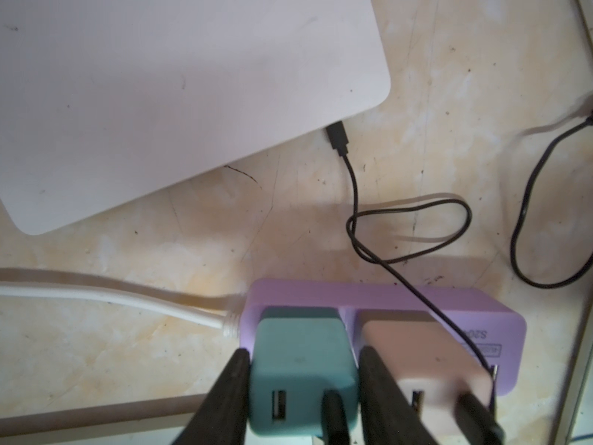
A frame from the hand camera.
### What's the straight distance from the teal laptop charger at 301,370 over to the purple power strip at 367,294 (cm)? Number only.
7.0

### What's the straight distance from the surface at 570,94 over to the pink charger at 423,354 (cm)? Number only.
17.3

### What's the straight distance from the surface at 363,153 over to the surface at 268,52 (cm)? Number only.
7.1

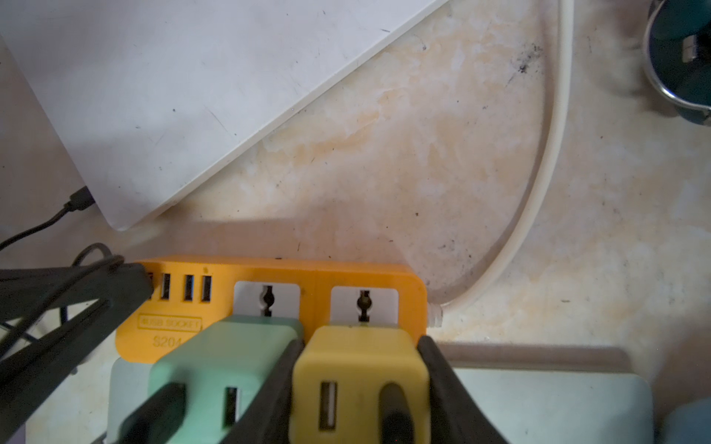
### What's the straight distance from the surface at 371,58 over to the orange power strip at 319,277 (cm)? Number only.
13.4

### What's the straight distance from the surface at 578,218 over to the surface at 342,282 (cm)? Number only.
15.0

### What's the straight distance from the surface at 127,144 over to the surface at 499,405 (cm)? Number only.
25.9

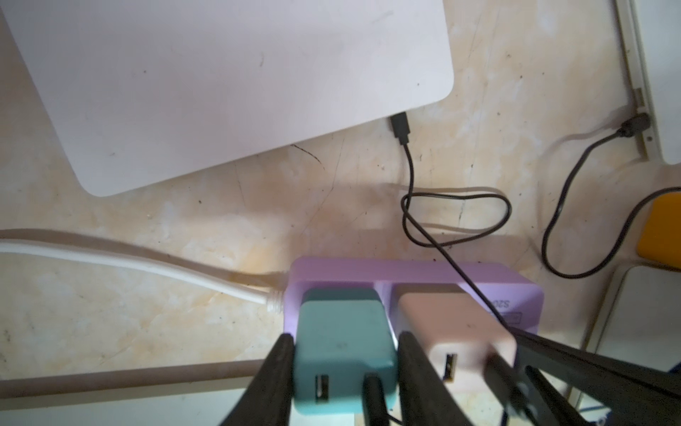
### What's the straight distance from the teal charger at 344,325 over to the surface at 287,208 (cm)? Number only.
7.8

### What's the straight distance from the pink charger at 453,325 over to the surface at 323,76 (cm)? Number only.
12.9

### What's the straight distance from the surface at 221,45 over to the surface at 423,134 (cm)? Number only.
12.1

